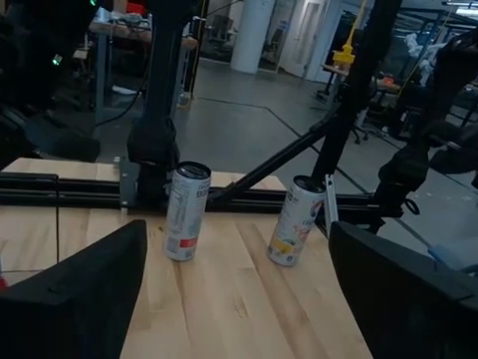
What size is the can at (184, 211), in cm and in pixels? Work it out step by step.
Real size ~ 16.1 cm
Edge pixels: (176, 259), (194, 163)
Size in the image = sqrt((194 - 176)**2 + (259 - 163)**2) = 98 px
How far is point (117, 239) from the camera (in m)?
0.085
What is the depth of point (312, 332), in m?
0.460
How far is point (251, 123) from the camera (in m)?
4.182
